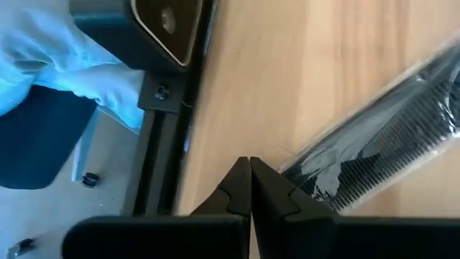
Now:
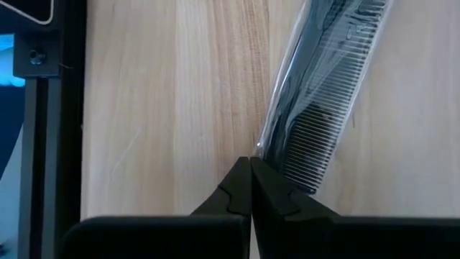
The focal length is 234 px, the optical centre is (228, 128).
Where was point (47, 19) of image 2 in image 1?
[183, 62]
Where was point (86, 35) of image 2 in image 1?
[207, 77]
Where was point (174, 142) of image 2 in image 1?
hidden
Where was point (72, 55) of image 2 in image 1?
[191, 94]
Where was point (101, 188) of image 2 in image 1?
hidden
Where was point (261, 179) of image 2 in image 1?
on the gripper
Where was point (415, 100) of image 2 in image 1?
out of view
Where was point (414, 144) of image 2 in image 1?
out of view
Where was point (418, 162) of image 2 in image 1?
out of view
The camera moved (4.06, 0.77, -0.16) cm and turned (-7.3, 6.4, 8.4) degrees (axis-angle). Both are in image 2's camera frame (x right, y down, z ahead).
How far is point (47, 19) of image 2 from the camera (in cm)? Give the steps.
Same point in image 1: (183, 62)
Lens distortion: small
With the camera's turn undone = (183, 62) rotated by (7.3, -6.4, -8.4) degrees = (140, 36)
Disparity in x = 140 - 47 = 93 px
Pixels from centre = 140 - 228 = -88 px
Depth = (focal length · move right - pixels from centre · move ahead) / disparity = (234 · 4.06 - (-88) · (-0.16)) / 93 = (950.04 - 14.08) / 93 = 935.96 / 93 = 10.1 cm
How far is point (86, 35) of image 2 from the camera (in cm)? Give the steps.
Same point in image 1: (207, 77)
Lens distortion: small
With the camera's turn undone = (207, 77) rotated by (7.3, -6.4, -8.4) degrees = (169, 49)
Disparity in x = 169 - 86 = 83 px
Pixels from centre = 169 - 228 = -59 px
Depth = (focal length · move right - pixels from centre · move ahead) / disparity = (234 · 4.06 - (-59) · (-0.16)) / 83 = (950.04 - 9.44) / 83 = 940.6 / 83 = 11.3 cm
